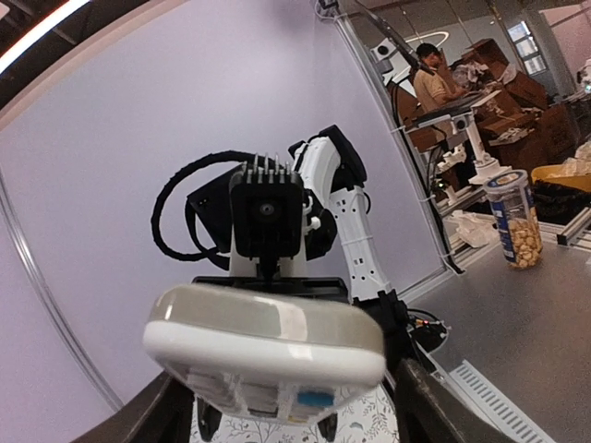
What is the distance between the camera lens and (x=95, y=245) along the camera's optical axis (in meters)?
0.690

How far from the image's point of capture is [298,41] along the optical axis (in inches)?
26.18

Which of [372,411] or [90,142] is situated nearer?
[372,411]

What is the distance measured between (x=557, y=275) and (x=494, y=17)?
4.780 m

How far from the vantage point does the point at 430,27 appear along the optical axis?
3279 mm

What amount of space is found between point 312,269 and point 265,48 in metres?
0.532

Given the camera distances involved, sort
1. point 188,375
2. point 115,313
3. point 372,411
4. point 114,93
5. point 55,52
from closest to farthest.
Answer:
point 188,375, point 372,411, point 114,93, point 115,313, point 55,52

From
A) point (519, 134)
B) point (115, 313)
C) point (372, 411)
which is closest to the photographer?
point (372, 411)

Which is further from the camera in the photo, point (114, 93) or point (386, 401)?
point (114, 93)

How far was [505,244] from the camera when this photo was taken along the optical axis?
574 millimetres

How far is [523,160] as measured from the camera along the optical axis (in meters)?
2.832

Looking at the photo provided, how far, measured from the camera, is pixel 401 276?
2.460ft

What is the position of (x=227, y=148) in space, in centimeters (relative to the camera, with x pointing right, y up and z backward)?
(-14.5, 15.5, -68.3)

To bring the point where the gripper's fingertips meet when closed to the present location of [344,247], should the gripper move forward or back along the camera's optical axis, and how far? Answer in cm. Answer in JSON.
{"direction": "forward", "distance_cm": 43.2}

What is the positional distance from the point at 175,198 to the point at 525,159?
364.7 centimetres

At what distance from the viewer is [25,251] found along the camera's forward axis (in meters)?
0.664

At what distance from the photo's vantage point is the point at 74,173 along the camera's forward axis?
66.6 centimetres

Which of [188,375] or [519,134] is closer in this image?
[188,375]

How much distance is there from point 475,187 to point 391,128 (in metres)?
0.705

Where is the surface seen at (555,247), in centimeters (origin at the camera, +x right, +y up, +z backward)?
(59.6, -6.9, -54.2)

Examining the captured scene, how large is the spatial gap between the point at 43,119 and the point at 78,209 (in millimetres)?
275

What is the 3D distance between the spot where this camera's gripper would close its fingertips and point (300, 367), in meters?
0.049

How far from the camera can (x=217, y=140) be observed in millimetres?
681

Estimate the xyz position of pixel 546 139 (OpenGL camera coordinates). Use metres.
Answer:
(3.038, 0.930, -2.859)

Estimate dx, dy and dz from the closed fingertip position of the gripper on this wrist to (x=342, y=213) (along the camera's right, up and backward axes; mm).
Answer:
(83, 58, -432)

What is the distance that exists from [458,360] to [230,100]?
27.41 inches

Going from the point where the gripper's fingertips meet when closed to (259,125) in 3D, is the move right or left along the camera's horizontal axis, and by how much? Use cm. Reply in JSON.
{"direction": "left", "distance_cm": 7.6}
